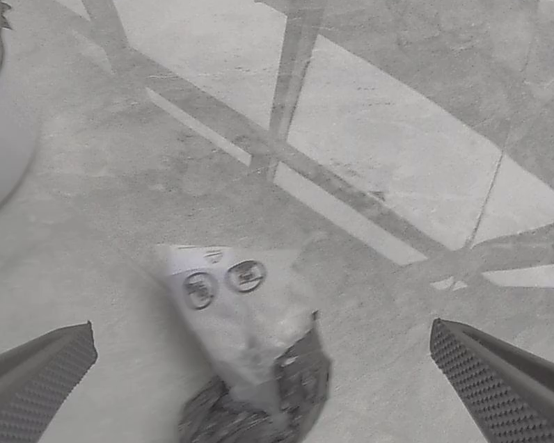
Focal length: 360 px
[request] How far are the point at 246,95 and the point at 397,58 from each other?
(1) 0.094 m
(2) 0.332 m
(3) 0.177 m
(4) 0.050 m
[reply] (3)
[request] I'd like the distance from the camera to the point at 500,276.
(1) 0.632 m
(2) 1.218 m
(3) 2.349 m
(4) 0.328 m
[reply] (4)
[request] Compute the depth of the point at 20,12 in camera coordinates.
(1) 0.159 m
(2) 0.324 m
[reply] (2)
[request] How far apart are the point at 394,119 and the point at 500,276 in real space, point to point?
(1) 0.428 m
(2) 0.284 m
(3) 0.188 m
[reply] (3)
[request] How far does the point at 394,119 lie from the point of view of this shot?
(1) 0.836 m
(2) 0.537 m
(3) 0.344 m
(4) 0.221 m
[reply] (3)
